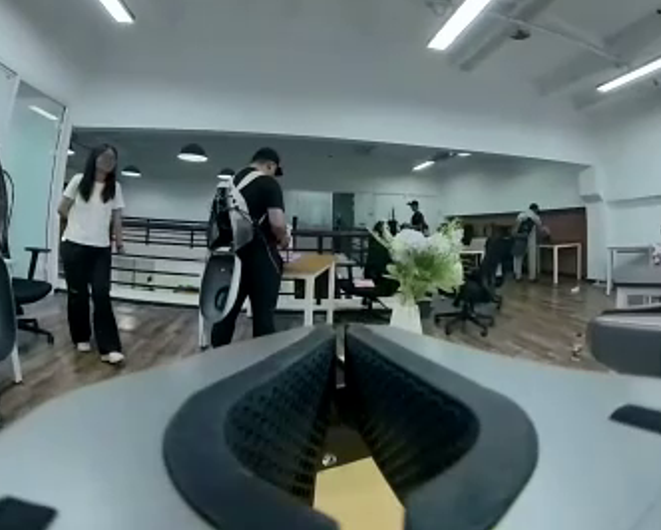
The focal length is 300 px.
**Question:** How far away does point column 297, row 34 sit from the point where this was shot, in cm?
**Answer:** 302 centimeters

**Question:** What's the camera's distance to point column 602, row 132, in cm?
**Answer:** 370 centimeters

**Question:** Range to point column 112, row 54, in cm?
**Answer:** 269 centimeters

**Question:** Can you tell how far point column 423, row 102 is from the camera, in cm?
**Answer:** 341 centimeters

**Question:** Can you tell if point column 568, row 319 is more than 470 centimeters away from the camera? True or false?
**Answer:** false

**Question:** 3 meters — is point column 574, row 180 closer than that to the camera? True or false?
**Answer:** false

